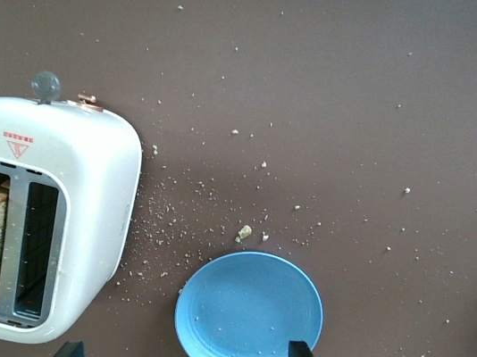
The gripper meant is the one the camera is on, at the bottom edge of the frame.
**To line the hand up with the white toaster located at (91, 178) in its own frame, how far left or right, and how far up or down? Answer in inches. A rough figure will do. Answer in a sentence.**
Go 3 in to the left and 3 in up.

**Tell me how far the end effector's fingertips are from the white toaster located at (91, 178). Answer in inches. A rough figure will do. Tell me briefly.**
Around 7 in, I'd say.

